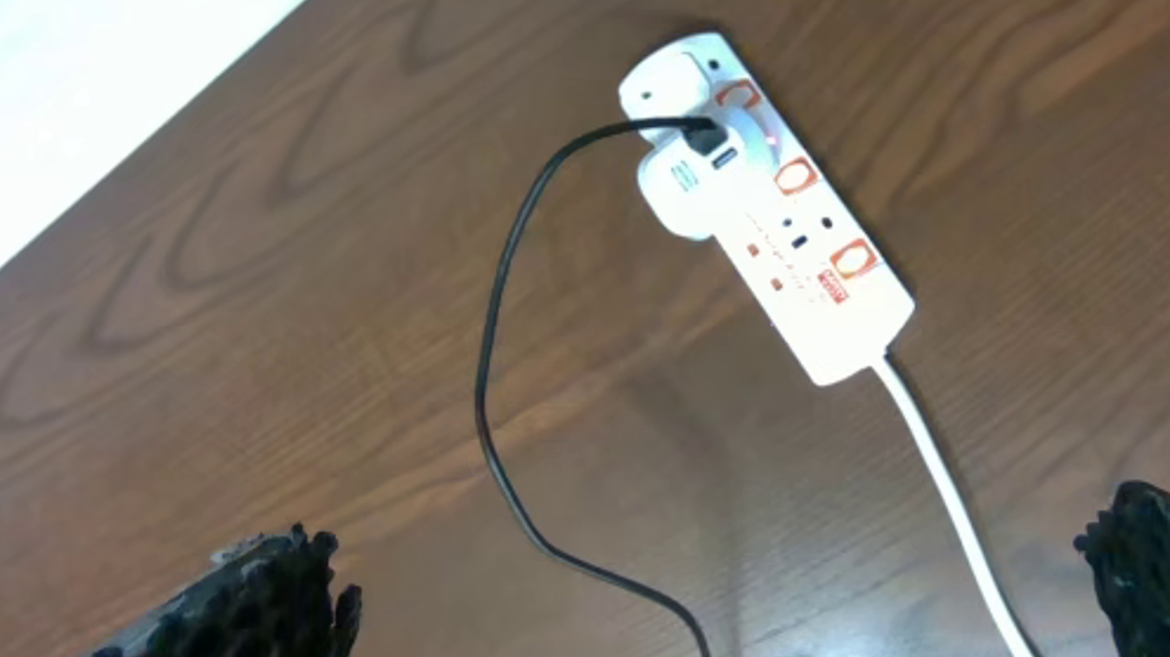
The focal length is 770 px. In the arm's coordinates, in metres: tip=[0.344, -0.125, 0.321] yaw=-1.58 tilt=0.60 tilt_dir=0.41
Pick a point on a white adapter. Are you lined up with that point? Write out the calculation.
White adapter: at (738, 190)
Spot straight below the gripper: (857, 429)
Error right in the picture ~ -0.053 m
Error up in the picture ~ 0.120 m
Picture right, in the arm's axes = (cos(yaw), sin(yaw)) = (cos(-1.58), sin(-1.58)) = (-0.009, -1.000)
Picture up, in the arm's axes = (-sin(yaw), cos(yaw)) = (1.000, -0.009)
Move = error right * picture right + error up * picture up = -0.053 * (-0.009, -1.000) + 0.120 * (1.000, -0.009) = (0.120, 0.052) m
Goal = tip + move = (0.344, -0.125) + (0.120, 0.052) = (0.464, -0.073) m
Length of the move = sqrt(0.120**2 + 0.052**2) = 0.131 m
Lined up (within 0.02 m)? 0.131 >= 0.02, so no
